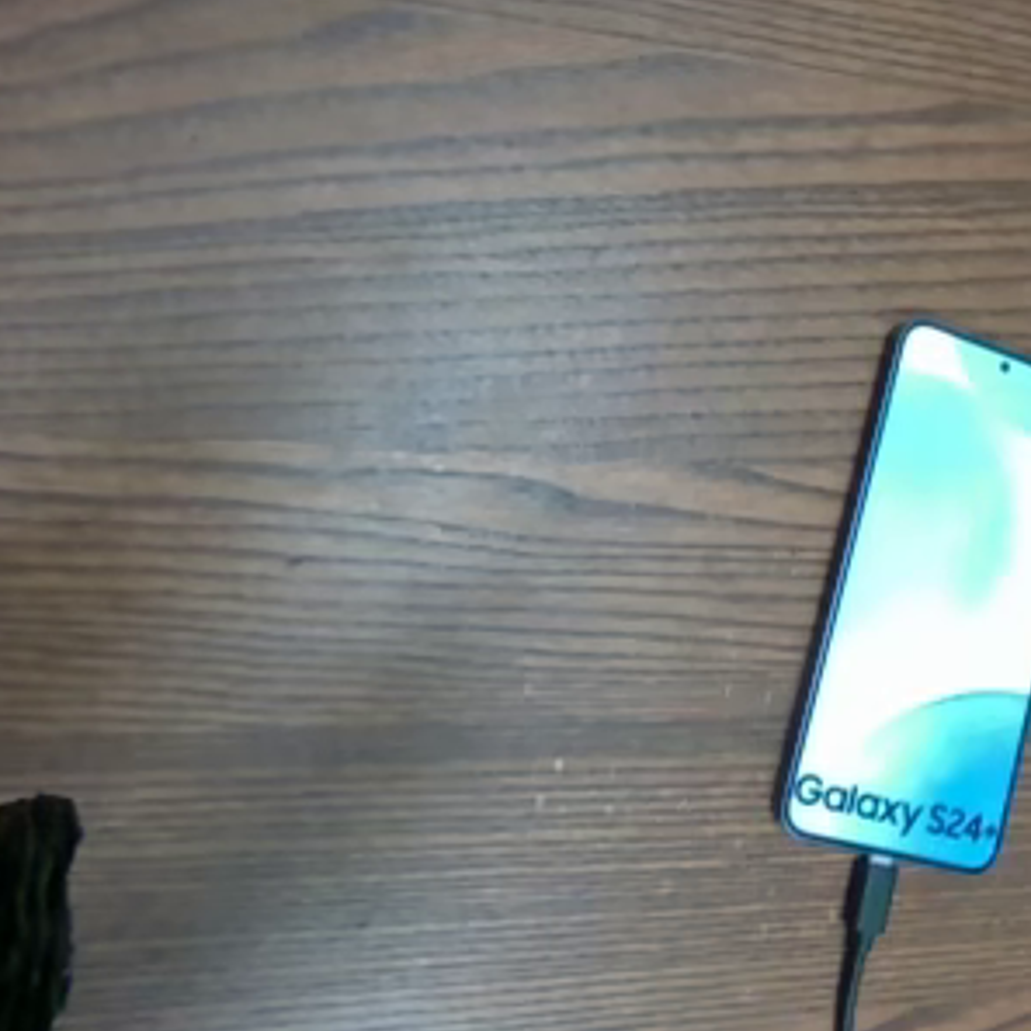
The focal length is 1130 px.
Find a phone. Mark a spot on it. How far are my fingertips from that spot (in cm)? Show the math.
Where the fingertips would meet: pixel (626, 880), depth: about 9.5 cm
Phone: pixel (939, 605), depth: about 33.9 cm
Forward = object depth - fingertip depth = 33.9 - 9.5 = 24.4 cm
Right of the fingertips: about 9.1 cm
Down from the fingertips: about 0.4 cm
Distance = sqrt(forward^2 + right^2 + down^2) = sqrt(24.4^2 + 9.1^2 + 0.4^2) = 26.0 cm
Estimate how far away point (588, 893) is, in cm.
31.2
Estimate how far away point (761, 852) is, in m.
0.33
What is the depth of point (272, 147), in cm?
29.2
